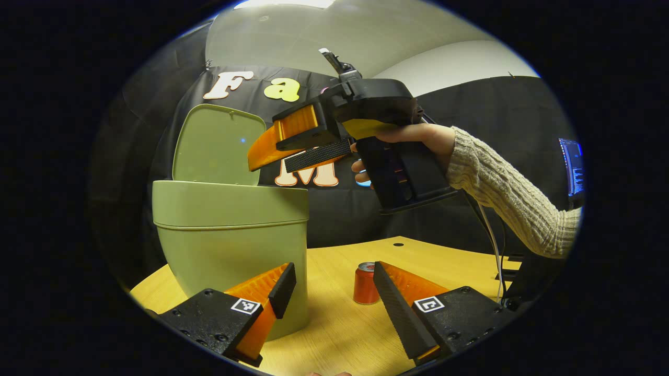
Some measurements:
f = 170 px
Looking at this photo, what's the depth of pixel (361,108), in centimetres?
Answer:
Somewhere near 9.7 cm.
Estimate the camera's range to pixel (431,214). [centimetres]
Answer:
88.3 cm from the camera.
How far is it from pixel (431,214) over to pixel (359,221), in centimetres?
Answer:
About 46.0 cm apart.
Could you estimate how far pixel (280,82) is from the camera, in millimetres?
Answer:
Its depth is about 768 mm.
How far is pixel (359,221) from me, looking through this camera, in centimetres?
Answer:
It's about 89.8 cm away.
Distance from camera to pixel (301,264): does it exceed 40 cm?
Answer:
No
